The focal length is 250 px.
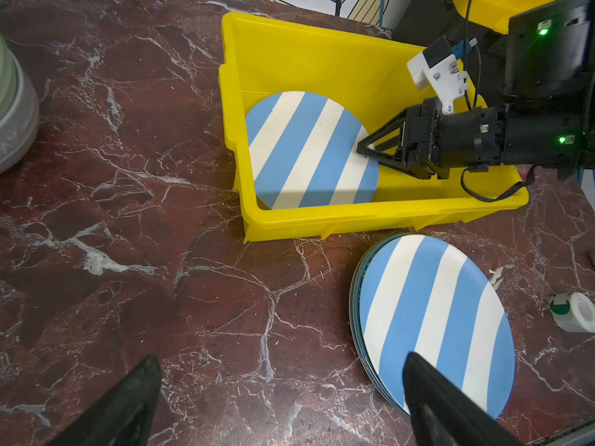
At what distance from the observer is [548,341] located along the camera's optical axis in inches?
15.78

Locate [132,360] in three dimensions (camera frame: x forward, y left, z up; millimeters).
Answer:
(225, 155, -121)

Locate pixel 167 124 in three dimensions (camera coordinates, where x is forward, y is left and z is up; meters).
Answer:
(0.316, 0.171, 0.121)

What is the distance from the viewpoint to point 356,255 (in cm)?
34.6

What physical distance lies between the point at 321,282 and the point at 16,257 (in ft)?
1.029

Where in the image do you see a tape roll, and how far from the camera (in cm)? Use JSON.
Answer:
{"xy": [578, 310], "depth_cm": 40.4}

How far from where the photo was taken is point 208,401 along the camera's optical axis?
0.234 meters

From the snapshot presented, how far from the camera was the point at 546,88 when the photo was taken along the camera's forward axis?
0.726ft

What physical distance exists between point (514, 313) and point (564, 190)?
0.335 metres

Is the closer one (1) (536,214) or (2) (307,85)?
(2) (307,85)

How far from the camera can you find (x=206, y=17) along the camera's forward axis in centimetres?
40.3

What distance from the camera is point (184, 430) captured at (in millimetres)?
221

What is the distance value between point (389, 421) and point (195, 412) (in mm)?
209

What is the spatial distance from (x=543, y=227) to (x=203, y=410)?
619 mm

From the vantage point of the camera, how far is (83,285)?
231 mm

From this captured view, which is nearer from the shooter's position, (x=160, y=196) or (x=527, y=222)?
(x=160, y=196)

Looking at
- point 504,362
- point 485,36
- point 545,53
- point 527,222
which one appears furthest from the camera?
point 527,222

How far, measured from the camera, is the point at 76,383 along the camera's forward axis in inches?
8.15
